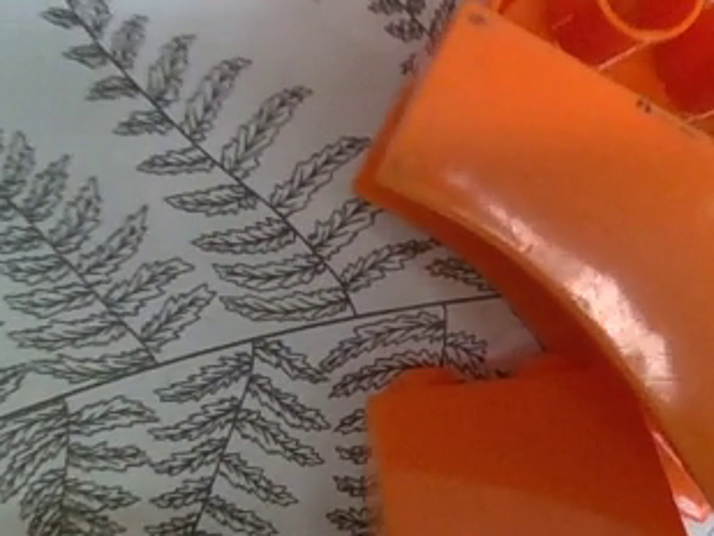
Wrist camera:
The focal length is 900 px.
Query: Depth estimate for the orange brick near (521, 534), please.
A. 6 in B. 4 in
Result: B
Query: How far do you reckon the surface at (220, 84) is from the surface at (414, 527)?
A. 2 in B. 1 in
Result: A
Query: From the orange brick near (521, 534), how far is the surface at (414, 100)?
A. 4 in B. 1 in C. 7 in D. 2 in
Result: D
Query: What's the range from the camera to the surface at (680, 292)?
A. 2 in B. 3 in
Result: B
Query: Is the surface at (220, 84) at less than 8.9 in from the camera?
A. Yes B. No
Result: A
